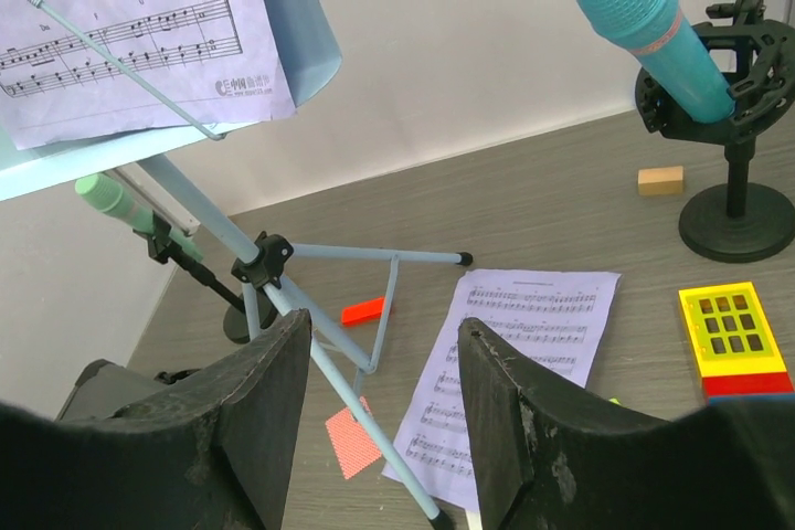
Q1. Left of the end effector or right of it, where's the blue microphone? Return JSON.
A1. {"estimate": "right"}

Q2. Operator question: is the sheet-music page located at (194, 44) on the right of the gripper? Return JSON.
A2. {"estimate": false}

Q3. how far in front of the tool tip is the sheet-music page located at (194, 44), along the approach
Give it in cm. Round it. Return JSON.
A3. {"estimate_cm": 13}

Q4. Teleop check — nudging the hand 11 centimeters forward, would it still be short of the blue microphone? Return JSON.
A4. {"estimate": true}

